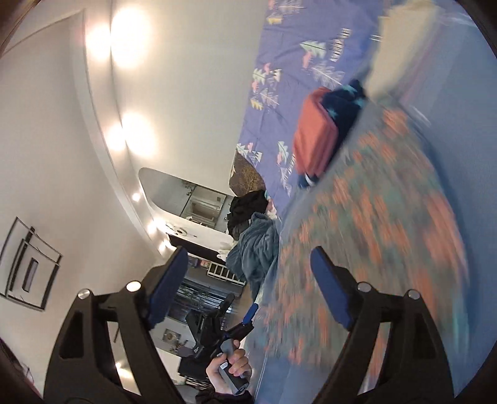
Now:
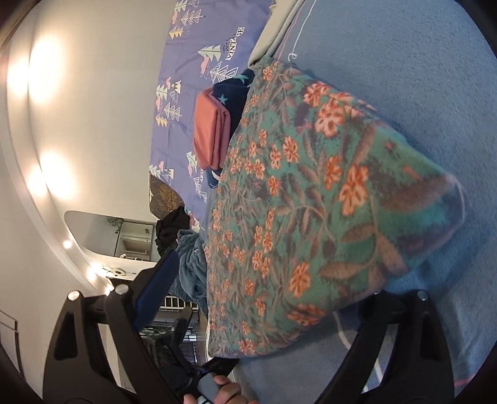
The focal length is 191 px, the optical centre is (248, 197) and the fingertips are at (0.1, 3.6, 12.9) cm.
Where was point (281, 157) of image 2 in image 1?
[391, 237]
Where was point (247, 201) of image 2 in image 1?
[345, 244]
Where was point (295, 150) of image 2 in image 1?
[404, 243]
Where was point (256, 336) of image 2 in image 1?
[309, 353]
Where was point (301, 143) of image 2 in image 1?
[411, 242]
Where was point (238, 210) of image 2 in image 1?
[333, 244]
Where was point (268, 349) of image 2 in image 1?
[314, 366]
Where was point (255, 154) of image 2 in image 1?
[368, 212]
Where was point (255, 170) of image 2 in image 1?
[362, 223]
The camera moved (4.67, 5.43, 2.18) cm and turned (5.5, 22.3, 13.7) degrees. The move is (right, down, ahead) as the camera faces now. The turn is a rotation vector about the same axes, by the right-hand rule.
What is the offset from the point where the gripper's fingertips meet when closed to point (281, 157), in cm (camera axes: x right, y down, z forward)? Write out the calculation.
Match in image 1: (391, 237)
Lens distortion: large, but it mostly cancels out here
Corrected for the turn = (391, 237) rotated by (-5.5, -22.3, -13.7) degrees = (305, 226)
Parallax in y = 226 - 157 = 69 px
Pixels from centre = 226 - 197 = 29 px
Depth = (focal length * move down - pixels from centre * move ahead) / parallax = (191 * 5.43 - 29 * 2.18) / 69 = (1037.13 - 63.22) / 69 = 973.91 / 69 = 14.1 cm
Right of the camera = (x - centre x) * depth / focal length = (281 - 248) * 14.1 / 191 = 2.4 cm
Down from the camera = (y - centre y) * depth / focal length = (157 - 197) * 14.1 / 191 = -3.0 cm
From the fingertips = (right, down, depth) - fingertips = (2.4, -3.0, 14.1) - (0.1, 3.6, 12.9) = (2.3, -6.6, 1.2) cm
Between the fingers? no
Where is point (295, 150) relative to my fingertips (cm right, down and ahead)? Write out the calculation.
Match in image 1: (404, 243)
Lens distortion: large, but it mostly cancels out here
Corrected for the turn = (404, 243) rotated by (-5.5, -22.3, -13.7) degrees = (315, 228)
Parallax in y = 228 - 150 = 78 px
Pixels from centre = 228 - 197 = 31 px
Depth = (focal length * move down - pixels from centre * move ahead) / parallax = (191 * 5.43 - 31 * 2.18) / 78 = (1037.13 - 67.58) / 78 = 969.55 / 78 = 12.4 cm
Right of the camera: about 3.2 cm
Down from the camera: about -3.2 cm
From the fingertips = (right, down, depth) - fingertips = (3.2, -3.2, 12.4) - (0.1, 3.6, 12.9) = (3.1, -6.8, -0.5) cm
Between the fingers? no
